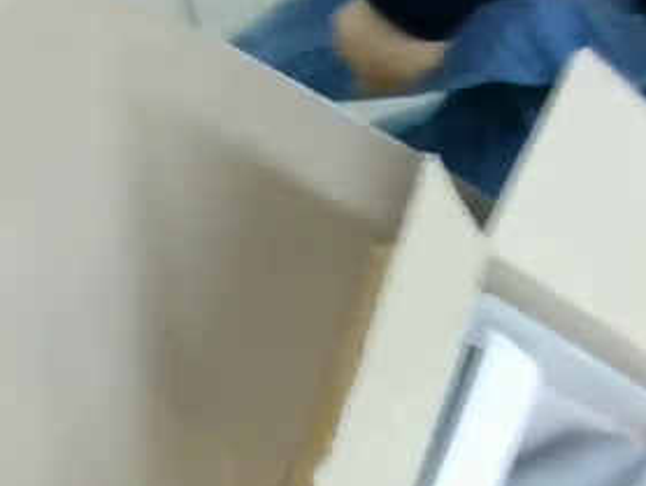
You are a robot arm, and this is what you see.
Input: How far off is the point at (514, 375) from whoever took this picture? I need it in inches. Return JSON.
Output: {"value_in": 20.0}
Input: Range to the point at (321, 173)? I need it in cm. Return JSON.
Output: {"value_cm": 52.7}
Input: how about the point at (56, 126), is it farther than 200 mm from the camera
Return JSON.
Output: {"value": true}
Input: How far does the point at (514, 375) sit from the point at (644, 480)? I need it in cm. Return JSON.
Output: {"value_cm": 17.9}
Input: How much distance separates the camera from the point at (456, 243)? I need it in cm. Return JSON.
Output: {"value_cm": 43.4}
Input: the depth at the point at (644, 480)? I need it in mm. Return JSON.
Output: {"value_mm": 591}
